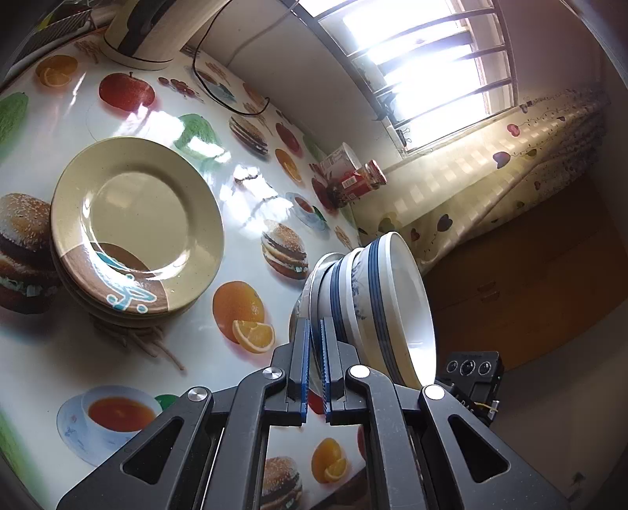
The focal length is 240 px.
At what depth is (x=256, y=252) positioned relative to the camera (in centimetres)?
27.9

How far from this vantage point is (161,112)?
0.686ft

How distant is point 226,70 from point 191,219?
44.7 cm

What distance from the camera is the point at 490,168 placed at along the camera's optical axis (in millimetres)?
540

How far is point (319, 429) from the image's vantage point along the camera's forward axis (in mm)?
242

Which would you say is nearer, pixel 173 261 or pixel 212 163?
pixel 173 261

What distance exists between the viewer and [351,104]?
1.806 feet

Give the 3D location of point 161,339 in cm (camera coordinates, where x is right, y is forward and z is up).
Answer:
(-11.4, 14.9, -5.8)

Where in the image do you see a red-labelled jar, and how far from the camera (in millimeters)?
(353, 181), 511 millimeters

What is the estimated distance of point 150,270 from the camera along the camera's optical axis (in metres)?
0.14

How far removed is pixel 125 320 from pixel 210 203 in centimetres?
12.6

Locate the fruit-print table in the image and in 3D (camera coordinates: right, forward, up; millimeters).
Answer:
(220, 353), at (-80, 188, -78)

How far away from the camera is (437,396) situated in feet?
0.20

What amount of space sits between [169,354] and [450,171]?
0.77m

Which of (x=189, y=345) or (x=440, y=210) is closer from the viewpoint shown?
(x=189, y=345)

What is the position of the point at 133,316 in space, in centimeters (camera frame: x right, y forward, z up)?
(-11.0, 11.6, -3.3)

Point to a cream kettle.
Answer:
[156,28]

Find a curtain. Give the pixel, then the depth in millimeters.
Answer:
[510, 176], 527 millimeters

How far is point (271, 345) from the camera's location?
0.24 meters

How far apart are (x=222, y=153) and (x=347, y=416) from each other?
12.72 inches

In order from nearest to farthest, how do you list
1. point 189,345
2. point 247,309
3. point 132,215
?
point 132,215 → point 189,345 → point 247,309
